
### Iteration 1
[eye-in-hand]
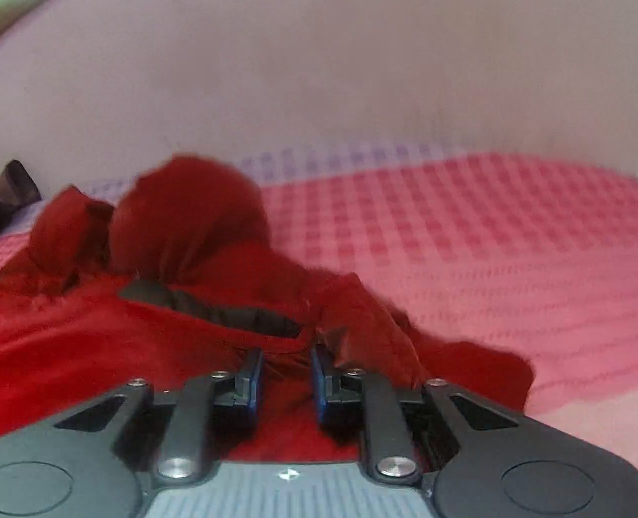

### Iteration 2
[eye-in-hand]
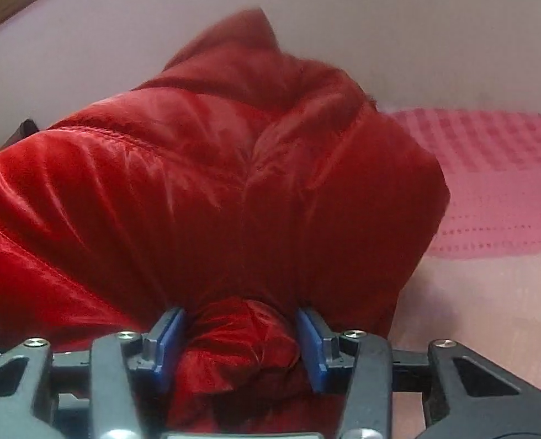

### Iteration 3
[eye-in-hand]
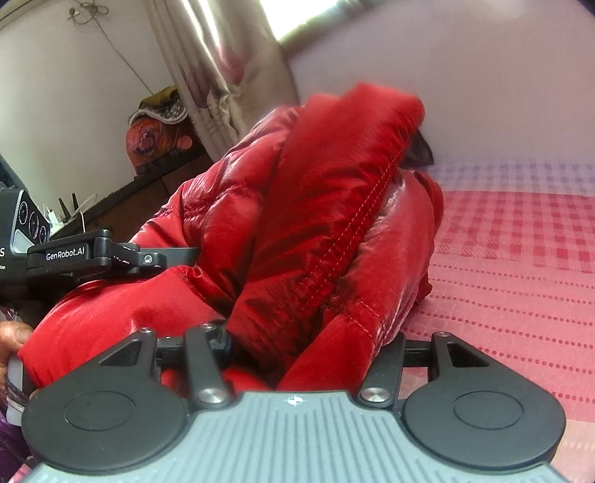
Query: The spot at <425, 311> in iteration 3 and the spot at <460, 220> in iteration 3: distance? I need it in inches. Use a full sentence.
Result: Measured point to point, the spot at <425, 311> in iteration 3 and the spot at <460, 220> in iteration 3 are 6.1 inches apart.
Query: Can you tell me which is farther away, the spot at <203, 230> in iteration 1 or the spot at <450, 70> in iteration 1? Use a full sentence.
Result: Looking at the spot at <203, 230> in iteration 1 and the spot at <450, 70> in iteration 1, the one further back is the spot at <450, 70> in iteration 1.
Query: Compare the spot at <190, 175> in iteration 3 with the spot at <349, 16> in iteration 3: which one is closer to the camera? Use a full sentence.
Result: Between the spot at <190, 175> in iteration 3 and the spot at <349, 16> in iteration 3, the one closer to the camera is the spot at <349, 16> in iteration 3.
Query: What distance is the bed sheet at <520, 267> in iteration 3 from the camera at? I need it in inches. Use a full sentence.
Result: Measured from the camera, the bed sheet at <520, 267> in iteration 3 is 7.4 inches away.
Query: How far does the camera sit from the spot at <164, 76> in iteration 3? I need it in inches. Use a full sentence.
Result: Along the camera's viewing axis, the spot at <164, 76> in iteration 3 is 43.1 inches out.
